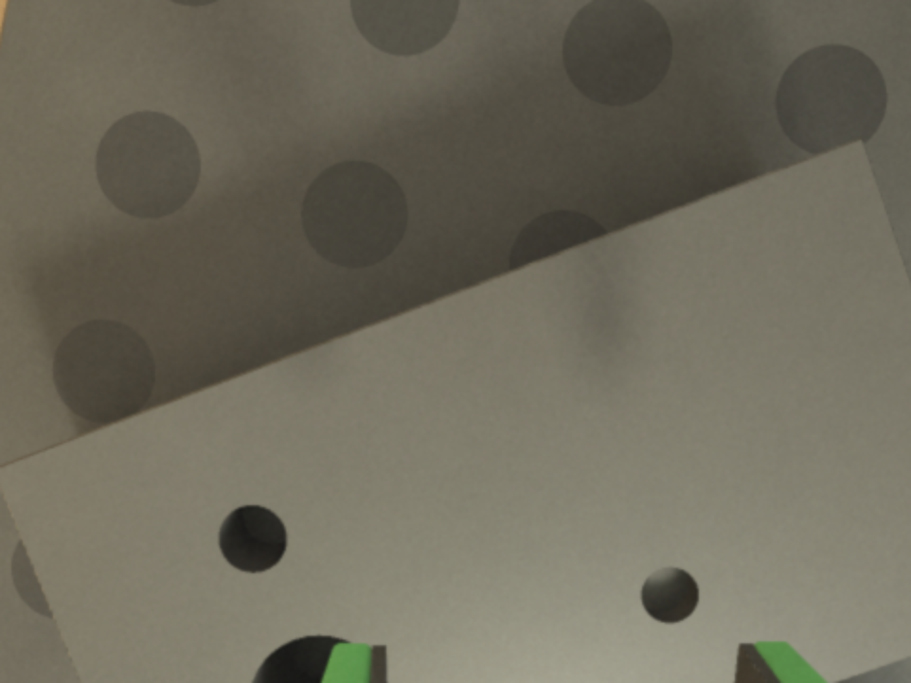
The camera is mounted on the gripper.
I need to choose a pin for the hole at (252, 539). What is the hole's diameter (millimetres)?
~14 millimeters
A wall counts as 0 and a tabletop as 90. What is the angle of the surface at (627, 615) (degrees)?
~90°
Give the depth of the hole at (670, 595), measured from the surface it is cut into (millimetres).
~6 millimeters
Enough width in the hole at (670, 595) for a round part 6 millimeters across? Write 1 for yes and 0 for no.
1
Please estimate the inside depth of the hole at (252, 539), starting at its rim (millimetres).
~22 millimeters
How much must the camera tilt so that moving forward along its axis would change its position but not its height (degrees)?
~87°
